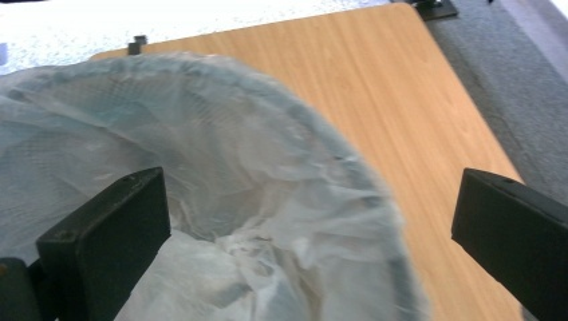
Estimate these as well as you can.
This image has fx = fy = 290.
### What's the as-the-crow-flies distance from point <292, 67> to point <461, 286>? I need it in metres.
That's roughly 0.403 metres.

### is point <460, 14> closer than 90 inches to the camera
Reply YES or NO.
YES

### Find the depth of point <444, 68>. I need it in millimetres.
Approximately 510 millimetres.

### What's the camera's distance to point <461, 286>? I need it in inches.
I'd estimate 14.6 inches.

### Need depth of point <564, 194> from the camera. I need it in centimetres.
Approximately 110.0 centimetres.

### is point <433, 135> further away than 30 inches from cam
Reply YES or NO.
NO

